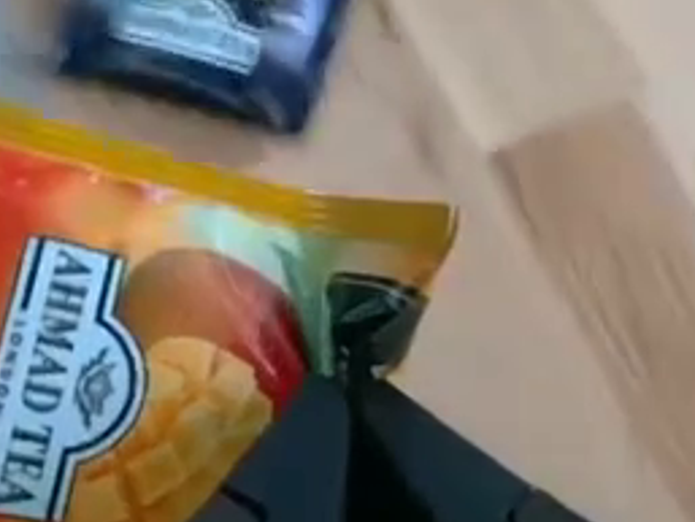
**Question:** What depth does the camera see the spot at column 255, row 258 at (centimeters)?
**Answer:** 11.3

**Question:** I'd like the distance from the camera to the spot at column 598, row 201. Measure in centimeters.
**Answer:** 19.5

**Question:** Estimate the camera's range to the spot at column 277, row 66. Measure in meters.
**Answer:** 0.194

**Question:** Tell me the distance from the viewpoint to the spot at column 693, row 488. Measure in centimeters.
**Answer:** 17.7

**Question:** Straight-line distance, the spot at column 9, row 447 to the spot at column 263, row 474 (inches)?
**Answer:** 1.6

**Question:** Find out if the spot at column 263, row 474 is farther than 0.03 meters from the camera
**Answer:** yes

